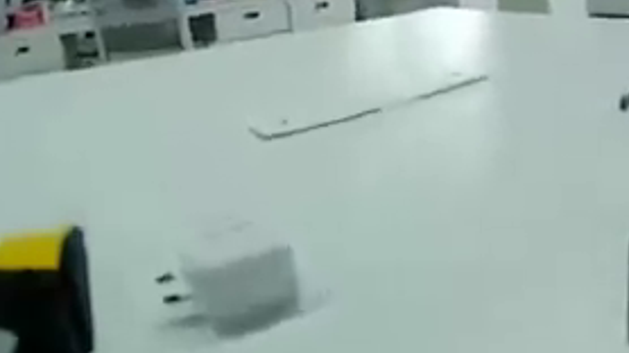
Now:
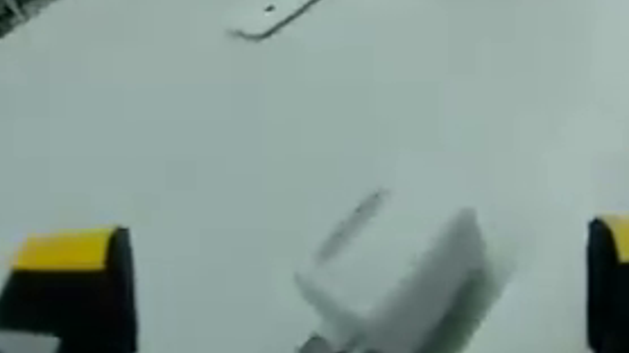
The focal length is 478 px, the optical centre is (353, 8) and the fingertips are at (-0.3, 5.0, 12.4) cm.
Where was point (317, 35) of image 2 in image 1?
[306, 148]
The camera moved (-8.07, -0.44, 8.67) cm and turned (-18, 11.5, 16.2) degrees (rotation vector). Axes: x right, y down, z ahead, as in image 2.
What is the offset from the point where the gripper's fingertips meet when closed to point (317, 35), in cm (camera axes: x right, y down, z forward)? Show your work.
In image 1: (306, 148)
Lens distortion: small
Without the rotation = (306, 148) rotated by (18, -11.5, -16.2) degrees = (231, 18)
Parallax in x = 231 - 317 = -86 px
Pixels from centre = 231 - 353 = -122 px
Depth = (focal length · move right - pixels from centre · move ahead) / parallax = (478 · (-8.07) - (-122) · 8.67) / (-86) = (-3857.46 - (-1057.74)) / (-86) = -2799.72 / (-86) = 32.6 cm
Right of the camera = (x - centre x) · depth / focal length = (317 - 353) · 32.6 / 478 = -2.5 cm
Down from the camera = (y - centre y) · depth / focal length = (35 - 8) · 32.6 / 478 = 1.8 cm
Offset = (right, down, depth) - fingertips = (-2.5, 1.8, 32.6) - (-0.3, 5.0, 12.4) = (-2.2, -3.2, 20.2) cm
Would the fingertips close on that exact spot? no
